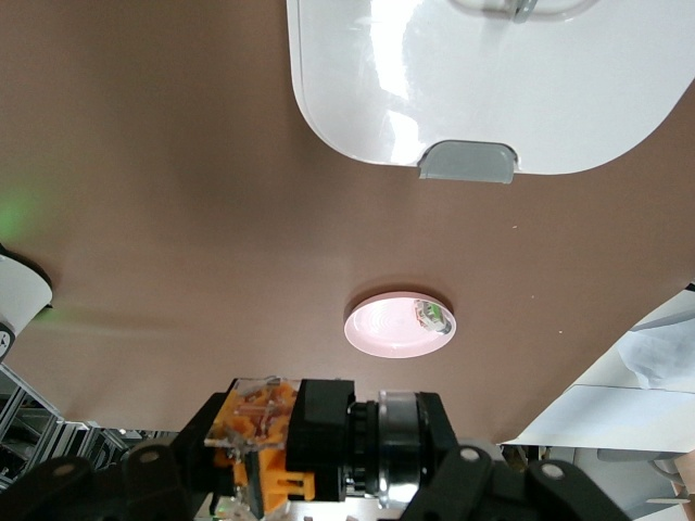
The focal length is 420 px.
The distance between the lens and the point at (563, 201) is 505 mm.
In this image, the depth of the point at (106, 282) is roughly 640 mm.
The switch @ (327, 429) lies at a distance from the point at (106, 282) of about 638 mm.
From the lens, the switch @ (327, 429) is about 119 mm away.
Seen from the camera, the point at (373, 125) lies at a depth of 267 mm.
